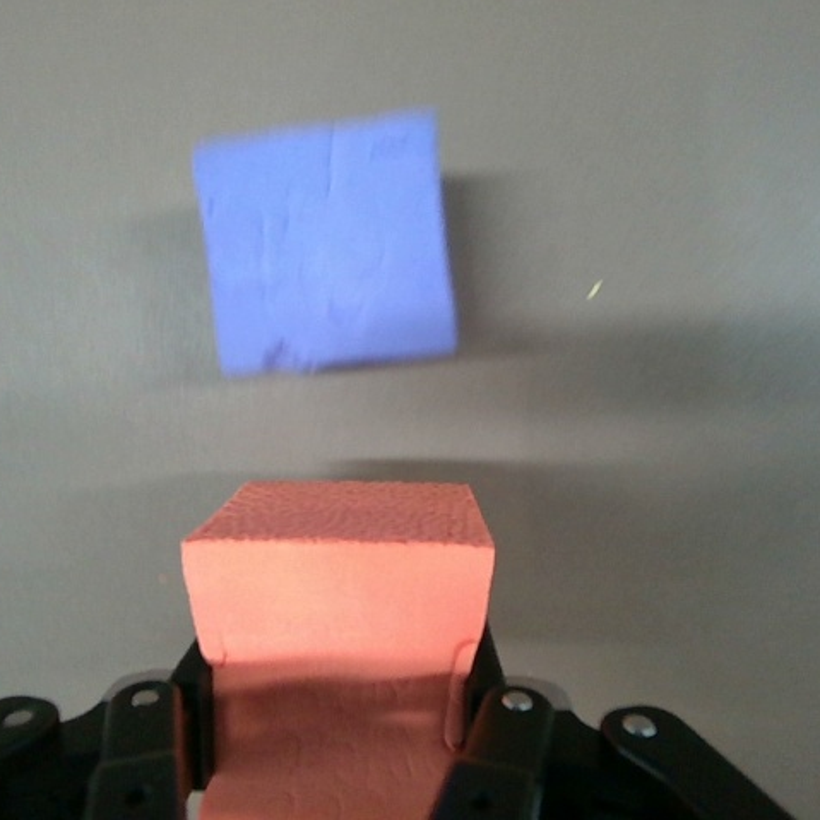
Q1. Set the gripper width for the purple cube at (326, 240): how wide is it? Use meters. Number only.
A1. 0.061

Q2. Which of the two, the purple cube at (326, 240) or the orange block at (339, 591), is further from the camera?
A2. purple cube

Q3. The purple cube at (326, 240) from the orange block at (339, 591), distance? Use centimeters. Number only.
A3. 9.0

